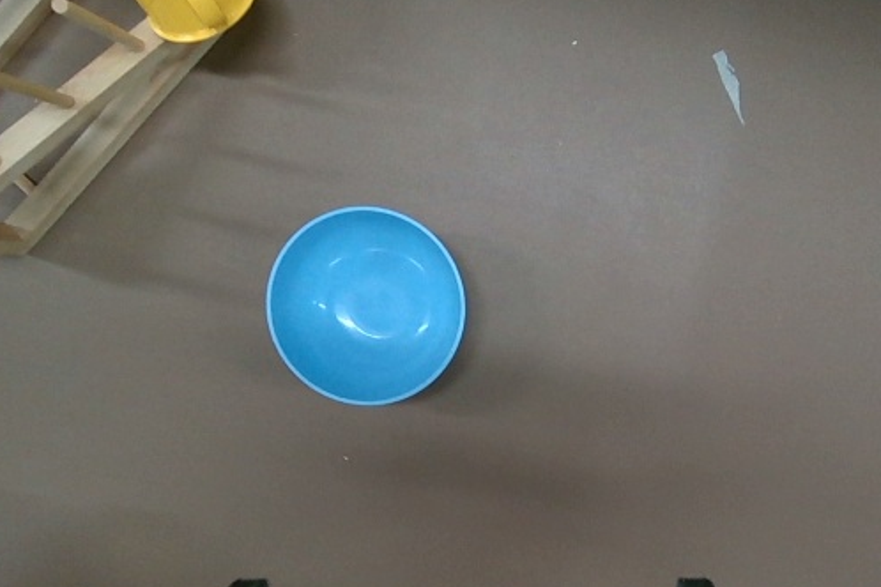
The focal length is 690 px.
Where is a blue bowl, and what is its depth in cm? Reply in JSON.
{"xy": [365, 304], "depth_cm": 50.2}
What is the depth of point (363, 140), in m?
0.50
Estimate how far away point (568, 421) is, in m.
0.53
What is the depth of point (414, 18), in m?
0.49
